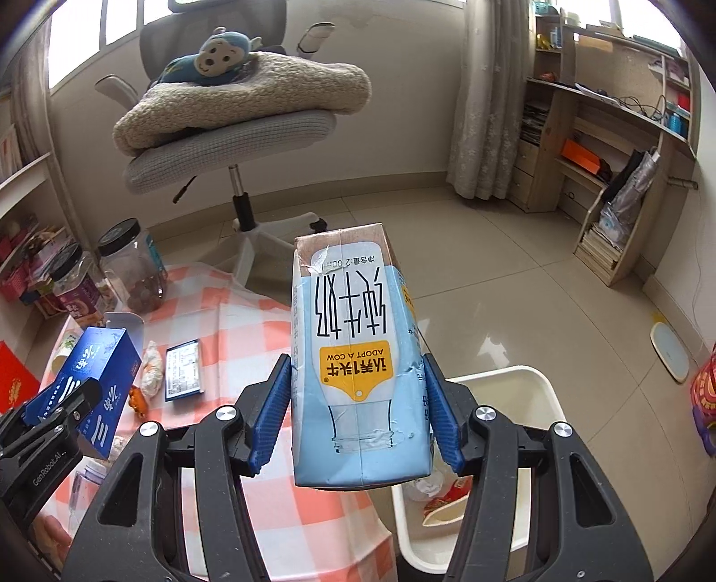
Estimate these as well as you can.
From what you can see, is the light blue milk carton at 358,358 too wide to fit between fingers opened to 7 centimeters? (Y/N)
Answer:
N.
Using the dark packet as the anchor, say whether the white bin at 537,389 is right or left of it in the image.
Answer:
Right.
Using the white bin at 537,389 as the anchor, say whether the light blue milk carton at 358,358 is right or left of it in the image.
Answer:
Left.
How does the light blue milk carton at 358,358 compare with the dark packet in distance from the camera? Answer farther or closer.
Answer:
Closer.
